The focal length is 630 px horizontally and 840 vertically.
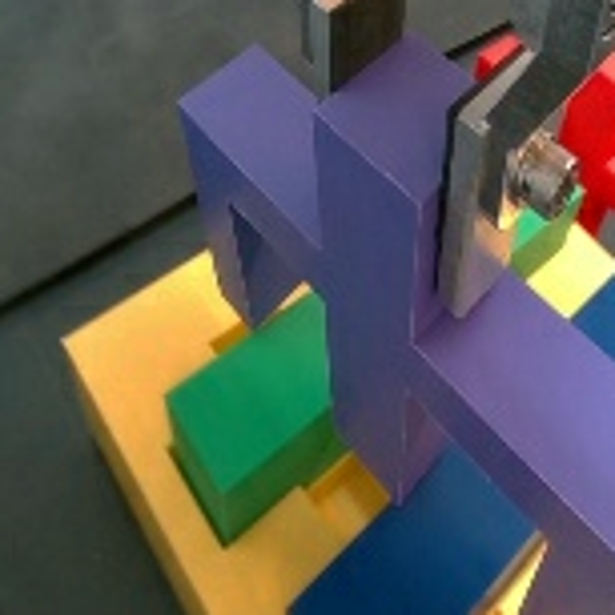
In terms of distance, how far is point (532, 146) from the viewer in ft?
0.36

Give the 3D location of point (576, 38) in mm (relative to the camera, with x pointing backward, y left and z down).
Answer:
(-93, -41, -31)

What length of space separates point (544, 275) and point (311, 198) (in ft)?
0.56

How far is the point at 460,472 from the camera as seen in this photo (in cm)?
20.8

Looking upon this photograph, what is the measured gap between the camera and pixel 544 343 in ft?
0.47

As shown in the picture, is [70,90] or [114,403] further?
[70,90]

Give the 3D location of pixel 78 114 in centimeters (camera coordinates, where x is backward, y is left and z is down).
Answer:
(-35.1, 12.1, -7.7)

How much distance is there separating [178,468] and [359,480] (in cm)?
7.8

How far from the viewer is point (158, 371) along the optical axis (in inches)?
10.27

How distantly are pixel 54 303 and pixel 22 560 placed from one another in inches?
4.34

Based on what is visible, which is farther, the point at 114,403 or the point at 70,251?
the point at 70,251

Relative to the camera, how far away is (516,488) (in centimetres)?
13.7

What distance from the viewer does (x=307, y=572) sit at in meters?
0.22

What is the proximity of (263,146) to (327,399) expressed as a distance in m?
0.07

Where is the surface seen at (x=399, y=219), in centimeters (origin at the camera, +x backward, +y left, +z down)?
(-12.5, -1.9, -1.3)

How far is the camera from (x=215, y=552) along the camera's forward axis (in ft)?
0.73

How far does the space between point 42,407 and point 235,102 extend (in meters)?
0.18

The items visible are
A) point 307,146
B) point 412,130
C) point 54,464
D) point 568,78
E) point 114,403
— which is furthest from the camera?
point 54,464

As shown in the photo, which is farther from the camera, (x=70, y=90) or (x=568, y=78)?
(x=70, y=90)

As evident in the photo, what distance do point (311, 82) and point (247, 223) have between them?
0.756ft

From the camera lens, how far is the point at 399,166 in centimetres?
12.3

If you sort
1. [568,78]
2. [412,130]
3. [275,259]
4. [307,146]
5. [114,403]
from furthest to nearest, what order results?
[114,403] → [275,259] → [307,146] → [412,130] → [568,78]

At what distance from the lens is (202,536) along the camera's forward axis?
22.6 centimetres
